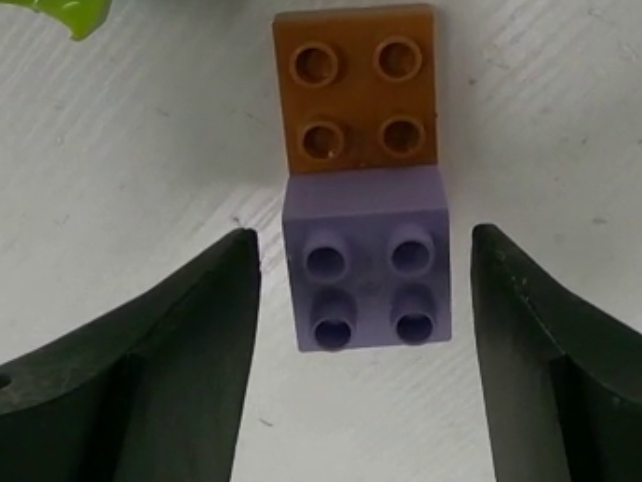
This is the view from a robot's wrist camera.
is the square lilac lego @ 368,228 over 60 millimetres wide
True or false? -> False.
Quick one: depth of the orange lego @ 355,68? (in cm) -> Roughly 14.8 centimetres.
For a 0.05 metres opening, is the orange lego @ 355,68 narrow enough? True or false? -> True.
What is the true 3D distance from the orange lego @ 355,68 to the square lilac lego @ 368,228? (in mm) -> Roughly 32 millimetres.
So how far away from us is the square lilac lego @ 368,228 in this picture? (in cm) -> Roughly 13.9 centimetres.
